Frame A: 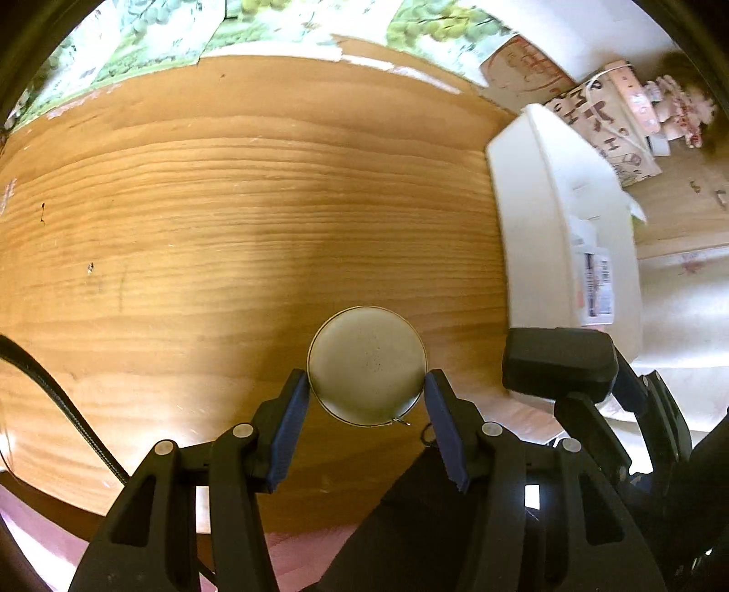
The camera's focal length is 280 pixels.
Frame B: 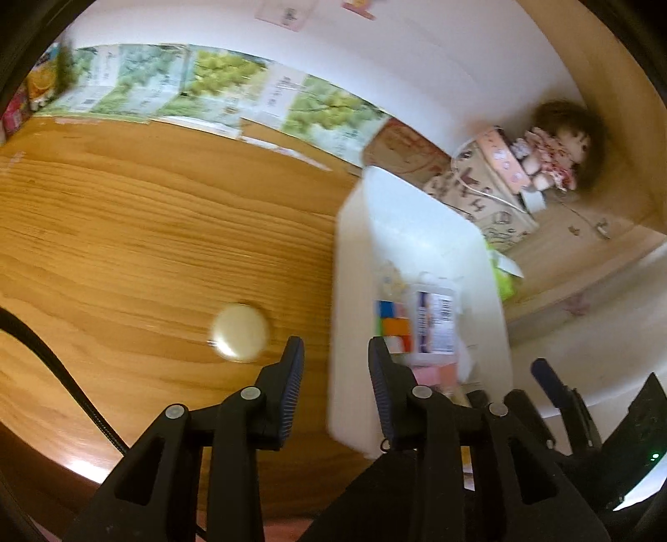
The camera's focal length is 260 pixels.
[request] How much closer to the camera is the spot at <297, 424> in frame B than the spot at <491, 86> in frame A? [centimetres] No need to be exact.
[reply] 7 cm
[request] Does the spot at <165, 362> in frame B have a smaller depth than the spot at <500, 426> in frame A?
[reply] no
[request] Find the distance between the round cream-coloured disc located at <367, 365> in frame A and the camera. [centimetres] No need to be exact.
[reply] around 12 cm
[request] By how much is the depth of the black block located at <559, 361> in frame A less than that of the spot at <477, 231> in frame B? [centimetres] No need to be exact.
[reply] 27 cm
